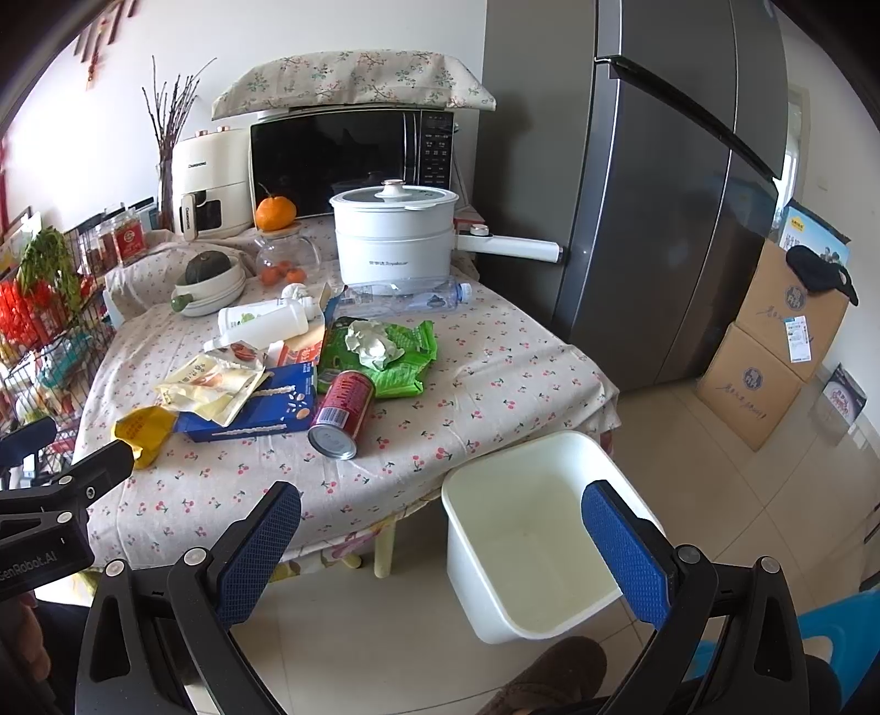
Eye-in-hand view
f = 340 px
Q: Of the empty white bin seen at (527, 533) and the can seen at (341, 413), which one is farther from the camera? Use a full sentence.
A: Ranking the can seen at (341, 413) and the empty white bin seen at (527, 533) by depth, the farther comes out as the empty white bin.
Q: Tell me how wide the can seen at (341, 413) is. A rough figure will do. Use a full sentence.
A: To fit around the can seen at (341, 413), the fingers should spread 44 mm.
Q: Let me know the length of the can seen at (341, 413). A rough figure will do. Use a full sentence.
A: A ruler laid along the can seen at (341, 413) would read about 94 mm.
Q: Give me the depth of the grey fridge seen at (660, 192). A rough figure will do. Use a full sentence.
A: The range from the camera to the grey fridge seen at (660, 192) is 472 mm.
